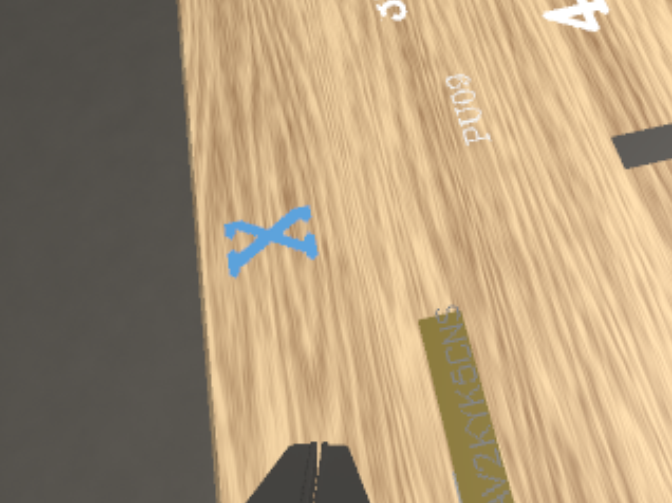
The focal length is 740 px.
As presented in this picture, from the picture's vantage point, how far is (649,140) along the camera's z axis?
25.3 cm

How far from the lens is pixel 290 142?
27.6cm

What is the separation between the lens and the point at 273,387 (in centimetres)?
23.5

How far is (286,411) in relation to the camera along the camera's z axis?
0.759ft

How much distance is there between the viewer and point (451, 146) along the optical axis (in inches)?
10.42

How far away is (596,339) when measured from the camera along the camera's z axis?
0.225 meters

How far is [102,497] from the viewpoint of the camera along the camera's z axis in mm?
1079
